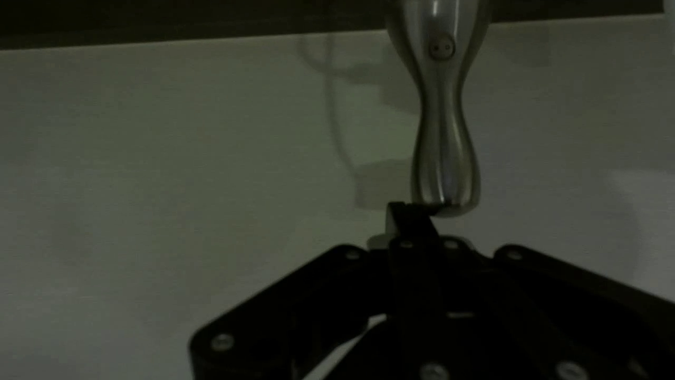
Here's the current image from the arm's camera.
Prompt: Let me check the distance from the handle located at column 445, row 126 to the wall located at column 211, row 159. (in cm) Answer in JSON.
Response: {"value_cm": 21.4}

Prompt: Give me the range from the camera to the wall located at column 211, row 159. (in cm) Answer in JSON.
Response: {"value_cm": 31.2}

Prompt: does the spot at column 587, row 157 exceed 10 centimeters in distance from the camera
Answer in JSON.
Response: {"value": true}

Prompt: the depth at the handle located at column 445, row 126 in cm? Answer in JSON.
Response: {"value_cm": 15.7}

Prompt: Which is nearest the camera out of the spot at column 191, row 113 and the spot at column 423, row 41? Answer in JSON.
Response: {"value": "spot at column 423, row 41"}

